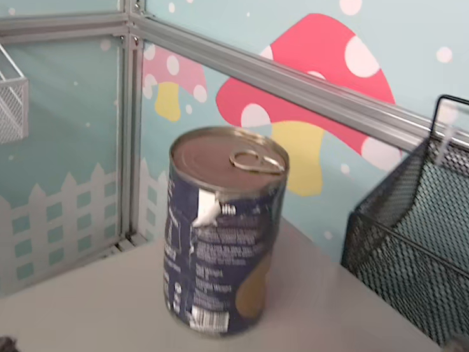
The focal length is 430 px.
Operator: The navy can width?
Robot: approximately 2.6 inches
